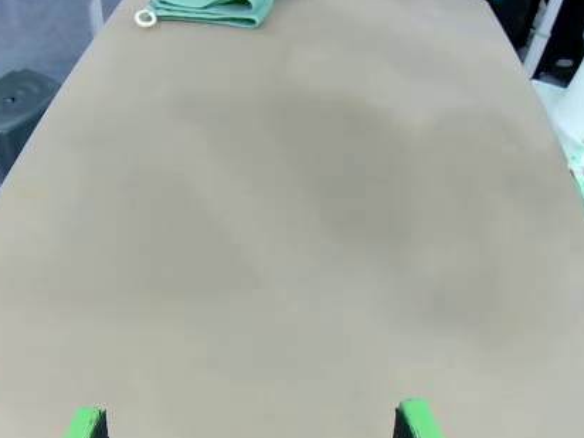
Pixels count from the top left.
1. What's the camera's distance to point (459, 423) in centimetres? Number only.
33.3
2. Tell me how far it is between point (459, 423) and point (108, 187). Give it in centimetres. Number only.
35.3
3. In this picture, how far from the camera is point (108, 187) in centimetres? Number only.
44.5
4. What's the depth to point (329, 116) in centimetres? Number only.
54.0
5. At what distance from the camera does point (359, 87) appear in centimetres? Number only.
58.5
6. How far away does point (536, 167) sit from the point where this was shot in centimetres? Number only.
53.2
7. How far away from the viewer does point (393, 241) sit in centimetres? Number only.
43.7
